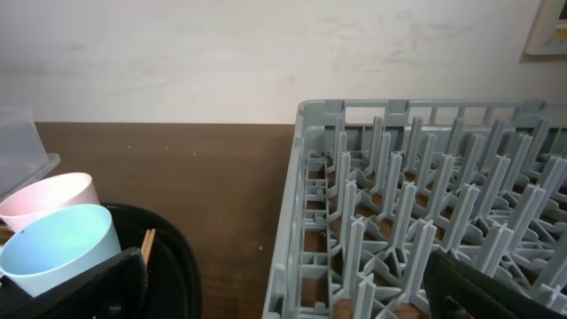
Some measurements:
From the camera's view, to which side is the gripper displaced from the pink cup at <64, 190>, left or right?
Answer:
Right.
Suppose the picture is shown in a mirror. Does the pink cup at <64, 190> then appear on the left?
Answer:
No.
